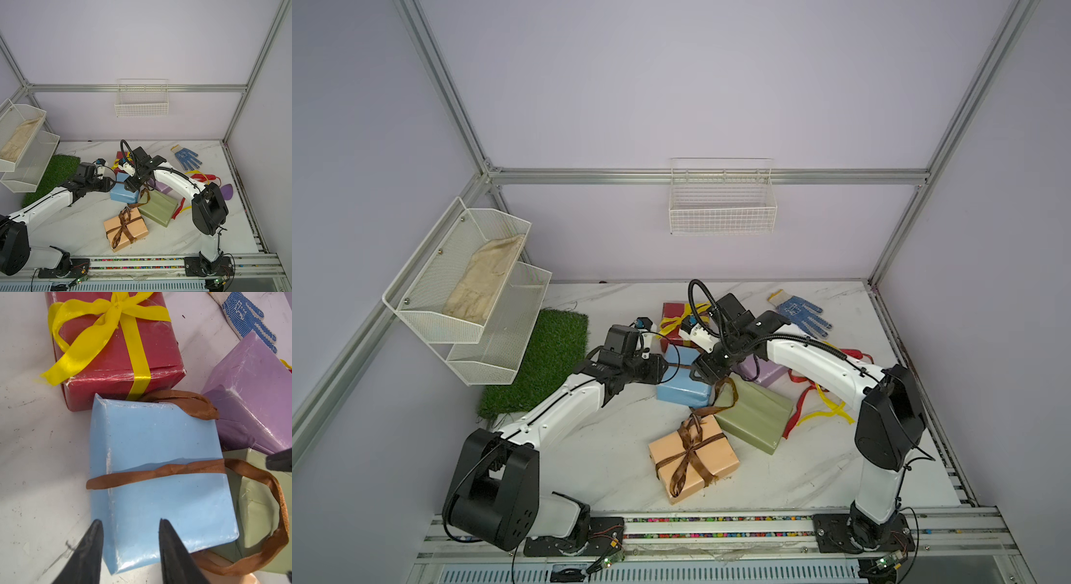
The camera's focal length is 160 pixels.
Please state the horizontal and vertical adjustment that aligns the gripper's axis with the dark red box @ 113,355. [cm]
left 2 cm, then up 8 cm

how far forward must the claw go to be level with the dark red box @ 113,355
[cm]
12 cm

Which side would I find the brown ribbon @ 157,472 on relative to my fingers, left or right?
right

